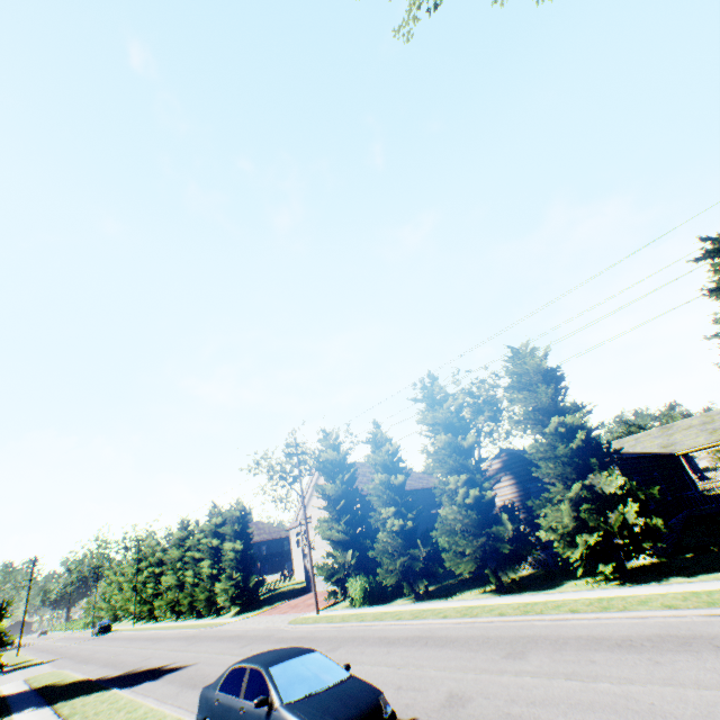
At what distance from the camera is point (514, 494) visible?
2133 cm

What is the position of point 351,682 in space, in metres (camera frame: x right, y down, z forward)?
(-0.16, 6.22, 6.95)

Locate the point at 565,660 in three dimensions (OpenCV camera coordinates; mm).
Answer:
(4799, 7034, 8414)

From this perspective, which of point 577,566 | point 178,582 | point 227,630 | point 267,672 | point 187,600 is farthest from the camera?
point 178,582

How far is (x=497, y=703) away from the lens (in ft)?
23.7

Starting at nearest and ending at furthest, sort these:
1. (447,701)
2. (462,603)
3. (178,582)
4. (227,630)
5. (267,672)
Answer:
(267,672), (447,701), (462,603), (227,630), (178,582)

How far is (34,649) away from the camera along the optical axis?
179 ft

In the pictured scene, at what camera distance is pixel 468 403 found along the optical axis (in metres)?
46.6

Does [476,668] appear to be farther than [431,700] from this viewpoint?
Yes

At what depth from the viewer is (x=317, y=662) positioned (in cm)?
748

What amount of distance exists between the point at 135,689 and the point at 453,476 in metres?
17.0

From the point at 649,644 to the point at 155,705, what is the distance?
1484 centimetres

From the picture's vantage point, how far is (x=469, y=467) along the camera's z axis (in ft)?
63.0

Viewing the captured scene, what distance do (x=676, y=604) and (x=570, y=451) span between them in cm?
625

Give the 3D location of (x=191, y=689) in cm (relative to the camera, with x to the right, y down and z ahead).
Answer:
(-628, 1229, 1345)

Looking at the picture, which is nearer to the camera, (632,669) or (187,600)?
(632,669)

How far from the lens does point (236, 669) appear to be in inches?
304

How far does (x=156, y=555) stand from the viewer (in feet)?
181

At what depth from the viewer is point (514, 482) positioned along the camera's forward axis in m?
21.5

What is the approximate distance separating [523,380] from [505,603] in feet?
31.5

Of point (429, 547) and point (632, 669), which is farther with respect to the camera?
point (429, 547)

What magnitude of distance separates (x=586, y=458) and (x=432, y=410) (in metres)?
8.64

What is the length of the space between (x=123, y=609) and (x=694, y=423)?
7991 cm
